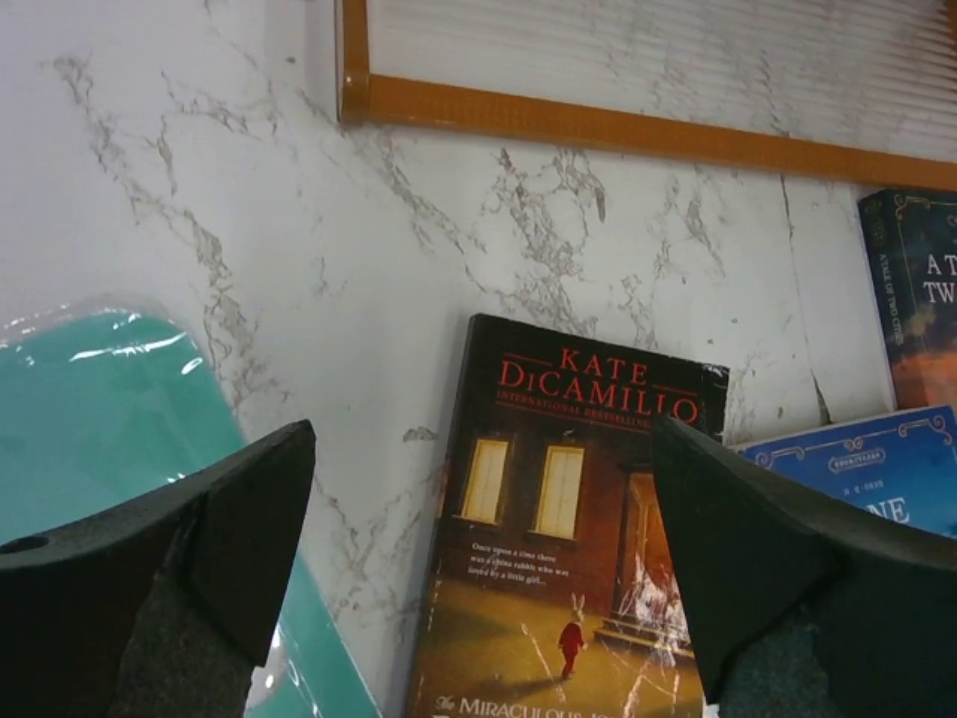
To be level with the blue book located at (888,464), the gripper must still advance 3.0 in.
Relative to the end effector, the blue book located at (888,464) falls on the right.
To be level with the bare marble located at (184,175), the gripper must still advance 5.8 in.
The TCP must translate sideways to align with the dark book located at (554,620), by 1.2 in to the right.
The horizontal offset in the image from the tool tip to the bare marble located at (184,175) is 5.2 in to the left.
